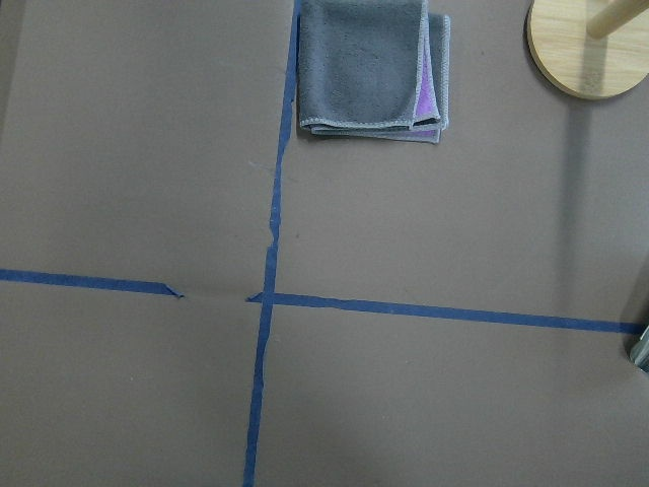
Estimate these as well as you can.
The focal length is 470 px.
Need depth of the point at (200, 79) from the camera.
about 0.418 metres
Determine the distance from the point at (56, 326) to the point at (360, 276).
about 0.267 metres
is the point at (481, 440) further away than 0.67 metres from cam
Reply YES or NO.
NO
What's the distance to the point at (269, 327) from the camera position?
about 0.416 metres
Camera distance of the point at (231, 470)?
about 0.410 metres
